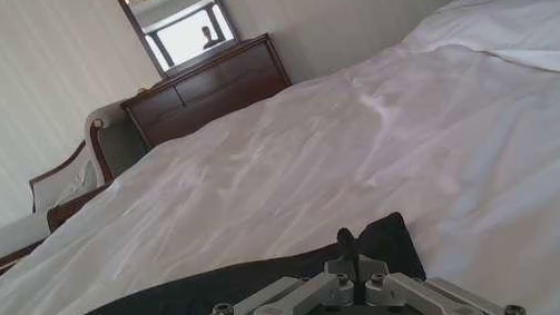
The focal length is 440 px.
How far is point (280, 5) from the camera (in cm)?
342.5
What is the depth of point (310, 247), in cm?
44.0
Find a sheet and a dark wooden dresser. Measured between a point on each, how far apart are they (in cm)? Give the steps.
Sheet: pixel (536, 178), depth ≈ 37.5 cm
Dark wooden dresser: pixel (246, 75), depth ≈ 307.2 cm
Difference across the image ≈ 102.8 cm
Depth difference = 307.2 - 37.5 = 269.7 cm
Straight-line distance = √(difference across the image² + depth difference²) = √(102.8² + 269.7²) = 288.6 cm
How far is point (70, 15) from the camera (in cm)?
330.0
